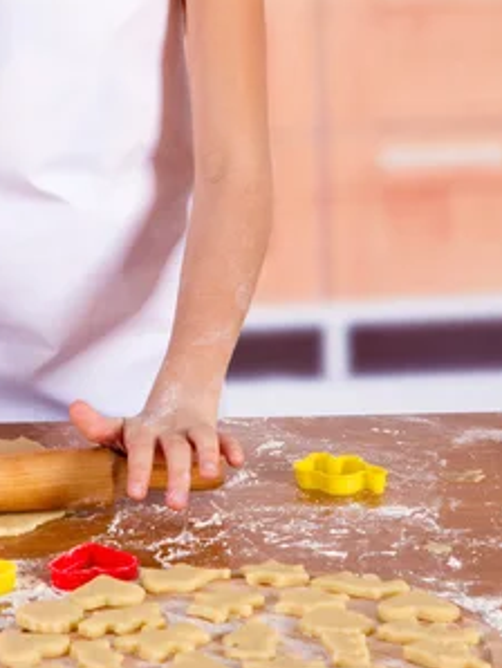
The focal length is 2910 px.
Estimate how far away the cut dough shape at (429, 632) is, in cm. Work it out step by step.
Edges: (376, 634), (482, 633)
True size: about 5.3 cm
Size in the image = sqrt((482 - 376)^2 + (634 - 633)^2) = 106 px
Depth = focal length * true size / size in the image = 2910 * 5.3 / 106 = 145.5 cm
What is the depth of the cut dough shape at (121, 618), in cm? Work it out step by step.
Edges: (77, 629), (162, 613)
True size: about 4.5 cm
Size in the image = sqrt((162 - 77)^2 + (629 - 613)^2) = 86 px
Depth = focal length * true size / size in the image = 2910 * 4.5 / 86 = 152.3 cm
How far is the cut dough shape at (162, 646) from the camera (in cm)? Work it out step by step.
Edges: (124, 655), (204, 631)
True size: about 4.2 cm
Size in the image = sqrt((204 - 124)^2 + (655 - 631)^2) = 84 px
Depth = focal length * true size / size in the image = 2910 * 4.2 / 84 = 145.5 cm
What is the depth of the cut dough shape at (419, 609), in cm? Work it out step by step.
Edges: (377, 607), (460, 609)
True size: about 4.3 cm
Size in the image = sqrt((460 - 377)^2 + (609 - 607)^2) = 83 px
Depth = focal length * true size / size in the image = 2910 * 4.3 / 83 = 150.8 cm
